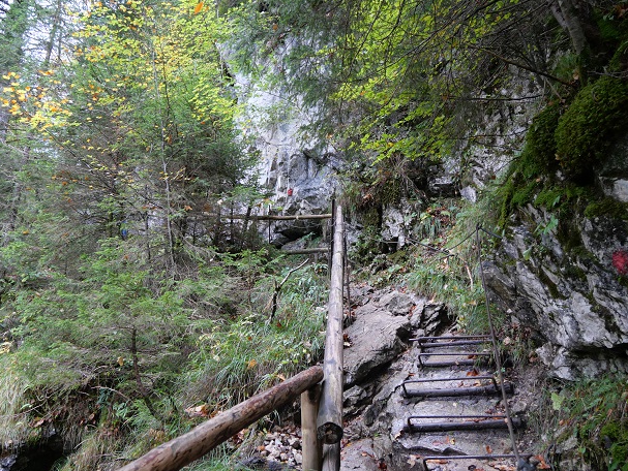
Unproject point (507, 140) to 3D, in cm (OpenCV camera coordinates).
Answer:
(254, -124, 471)

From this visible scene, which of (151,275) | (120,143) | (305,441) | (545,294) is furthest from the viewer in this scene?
(120,143)

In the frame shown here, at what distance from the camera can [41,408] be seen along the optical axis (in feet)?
16.8

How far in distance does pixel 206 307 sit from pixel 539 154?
207 inches

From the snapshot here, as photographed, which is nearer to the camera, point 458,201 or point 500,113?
point 500,113

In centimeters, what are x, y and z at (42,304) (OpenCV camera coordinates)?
(-366, 93, 474)

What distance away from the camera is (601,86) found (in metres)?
2.47

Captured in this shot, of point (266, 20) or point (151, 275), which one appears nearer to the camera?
point (266, 20)

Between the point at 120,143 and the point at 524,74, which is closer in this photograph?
the point at 524,74

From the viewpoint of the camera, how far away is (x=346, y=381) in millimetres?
4390

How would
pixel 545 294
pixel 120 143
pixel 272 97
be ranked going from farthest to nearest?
pixel 272 97, pixel 120 143, pixel 545 294

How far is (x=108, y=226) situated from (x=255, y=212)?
322cm

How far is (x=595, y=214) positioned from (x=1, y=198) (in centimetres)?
1273

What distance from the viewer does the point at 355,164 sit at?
8.66m

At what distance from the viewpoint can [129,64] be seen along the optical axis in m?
7.97

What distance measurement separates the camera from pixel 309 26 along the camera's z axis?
385cm

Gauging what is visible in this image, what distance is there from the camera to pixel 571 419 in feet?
9.18

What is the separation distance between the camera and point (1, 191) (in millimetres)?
9593

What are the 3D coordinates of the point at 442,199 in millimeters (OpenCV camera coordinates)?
(2640, -736, 7381)

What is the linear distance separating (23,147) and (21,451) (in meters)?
7.85

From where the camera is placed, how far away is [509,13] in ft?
11.6

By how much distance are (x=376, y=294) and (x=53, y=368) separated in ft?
16.4

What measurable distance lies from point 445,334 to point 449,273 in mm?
982
